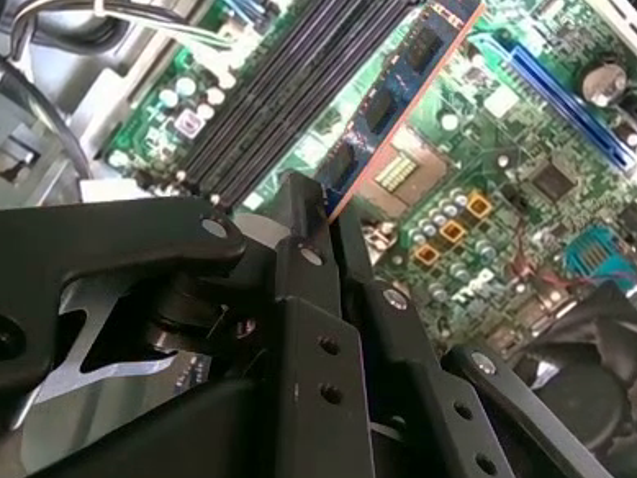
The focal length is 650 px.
(1) Is the point at 388,290 farther from the camera than the point at 336,61?
Solution: No.
(2) Find the depth of the point at 244,231. (in cm) Digits only.
Solution: 12.6
(3) What's the spatial distance between the point at 336,61 and the point at 388,290? (in cm) Digits only.
Solution: 18.5
(4) what depth is the point at 156,473 at
(in cm) Digits only.
Solution: 6.8
